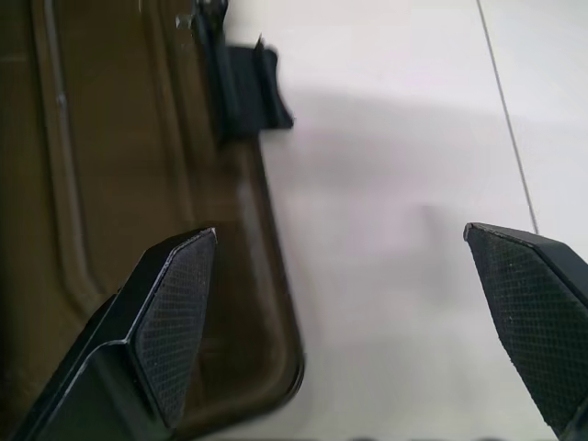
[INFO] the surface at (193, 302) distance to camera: 3.2in
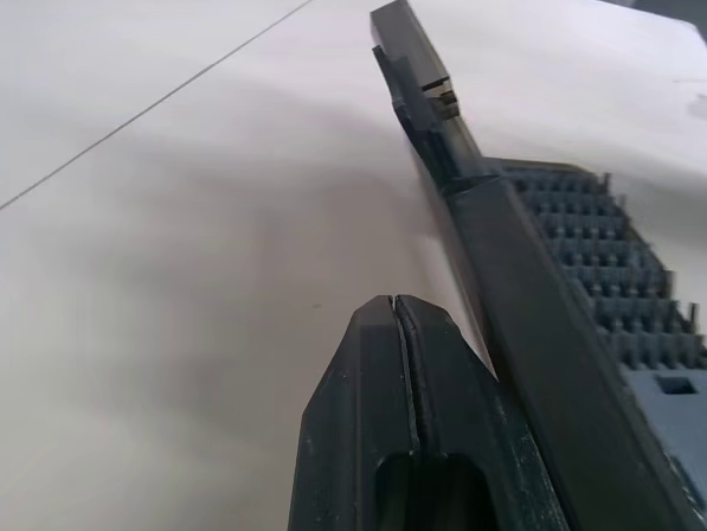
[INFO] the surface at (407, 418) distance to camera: 2.4in
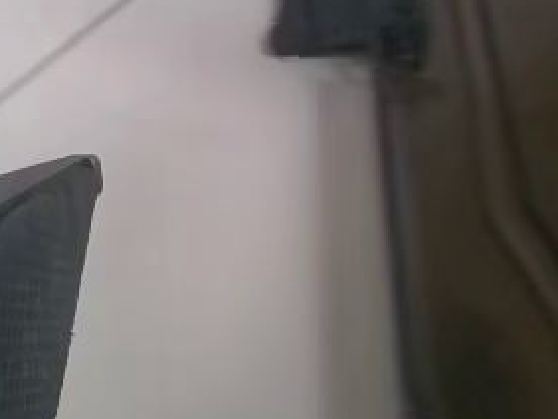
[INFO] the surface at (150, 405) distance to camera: 4.7in
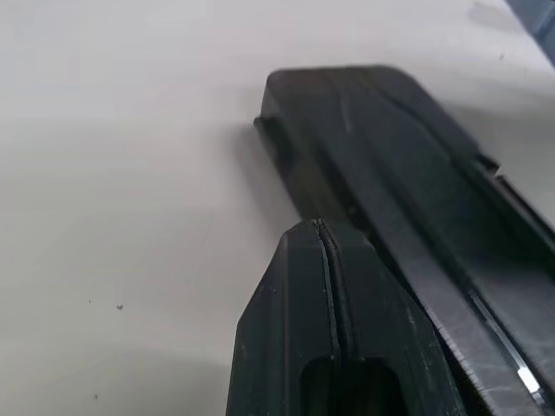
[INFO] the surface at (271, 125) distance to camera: 6.7in
